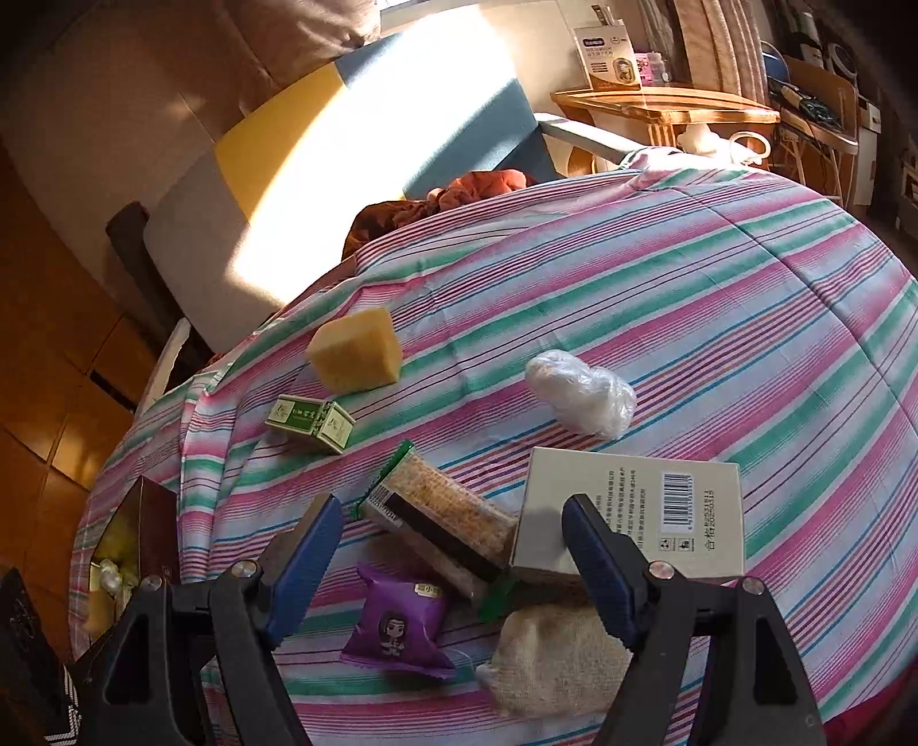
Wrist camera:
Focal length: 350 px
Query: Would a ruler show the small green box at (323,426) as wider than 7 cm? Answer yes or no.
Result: no
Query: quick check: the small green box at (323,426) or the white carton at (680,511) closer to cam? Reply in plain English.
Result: Between the small green box at (323,426) and the white carton at (680,511), the lens is nearest to the white carton.
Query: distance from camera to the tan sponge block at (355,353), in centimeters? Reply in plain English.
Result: The scene depth at the tan sponge block at (355,353) is 25.9 cm.
